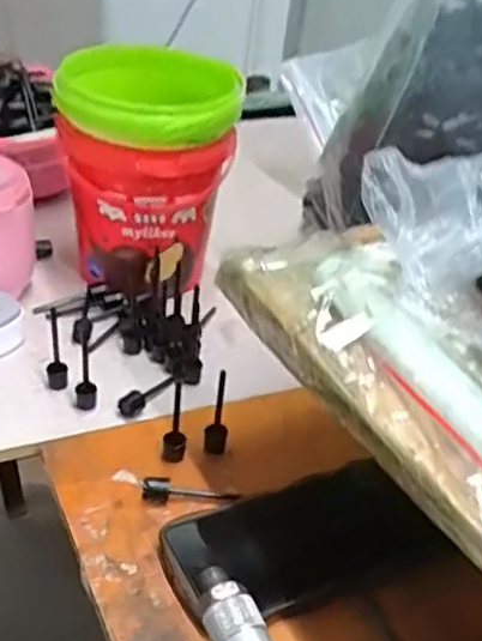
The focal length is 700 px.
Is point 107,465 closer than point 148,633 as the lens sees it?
No

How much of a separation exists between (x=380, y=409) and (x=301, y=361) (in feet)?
0.166

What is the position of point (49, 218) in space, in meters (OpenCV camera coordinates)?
(-0.187, -0.093, 0.711)

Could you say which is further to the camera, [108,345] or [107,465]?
[108,345]

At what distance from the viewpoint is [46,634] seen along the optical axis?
3.351 ft

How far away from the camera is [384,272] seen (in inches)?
14.15

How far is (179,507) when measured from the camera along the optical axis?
405 millimetres

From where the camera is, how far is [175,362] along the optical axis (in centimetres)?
52.0

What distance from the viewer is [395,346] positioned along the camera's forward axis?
32.0 cm

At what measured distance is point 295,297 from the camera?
360 mm

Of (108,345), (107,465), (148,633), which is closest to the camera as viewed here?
(148,633)

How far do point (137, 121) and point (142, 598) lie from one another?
317 mm

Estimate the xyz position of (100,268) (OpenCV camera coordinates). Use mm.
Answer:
(-116, -38, 590)

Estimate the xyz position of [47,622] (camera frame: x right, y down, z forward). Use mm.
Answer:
(-314, 485, 1037)

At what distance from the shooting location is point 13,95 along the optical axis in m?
0.681

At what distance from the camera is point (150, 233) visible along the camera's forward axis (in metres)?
0.556

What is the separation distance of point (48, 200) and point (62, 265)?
0.373 ft

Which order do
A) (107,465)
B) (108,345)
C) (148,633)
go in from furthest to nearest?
(108,345) → (107,465) → (148,633)

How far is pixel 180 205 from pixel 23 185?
4.54 inches

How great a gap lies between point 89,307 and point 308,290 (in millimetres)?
257

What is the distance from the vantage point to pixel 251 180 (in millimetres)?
898

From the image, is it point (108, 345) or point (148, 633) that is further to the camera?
point (108, 345)
